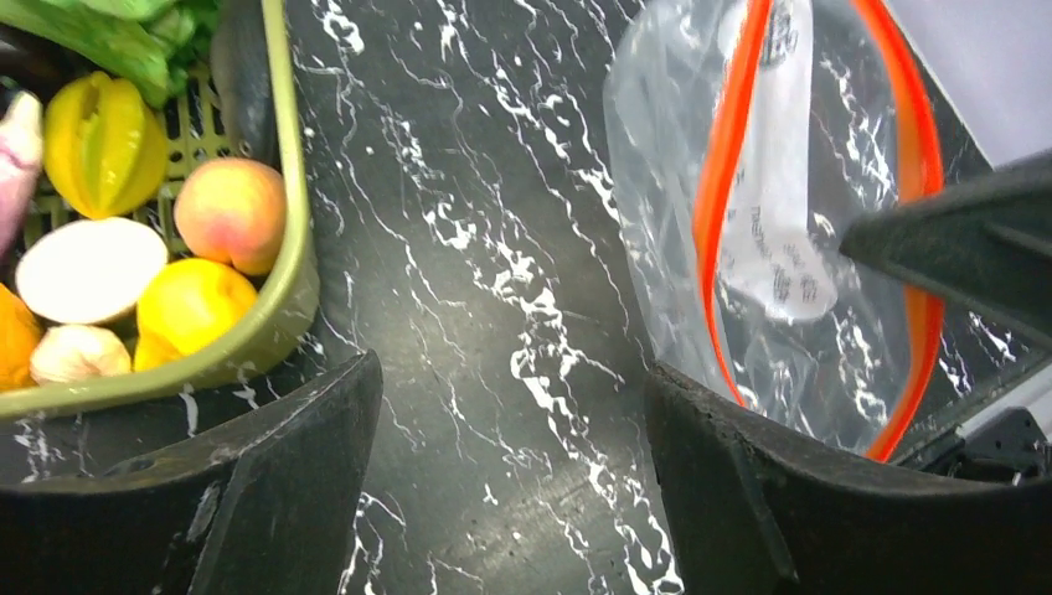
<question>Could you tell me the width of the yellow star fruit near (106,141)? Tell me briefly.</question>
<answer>I'd say 7.3 cm.</answer>
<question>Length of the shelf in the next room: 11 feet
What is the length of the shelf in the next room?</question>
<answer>11 feet</answer>
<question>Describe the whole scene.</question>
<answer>A black surface with white marble-like veins fills most of the view, with dark gripper fingers reaching in from the bottom edge. At the upper left is a green basket holding pieces of fruit and vegetables, including a yellow star fruit and a peach. On the right is a clear plastic bag with orange-red edging and printed text, partly covered by a dark, blurry object.</answer>
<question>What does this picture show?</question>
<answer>A close view from a gripper with dark jaws shows a basket of fruit and vegetables and a clear plastic bag with bright orange-red edges on a black marble-patterned surface.</answer>
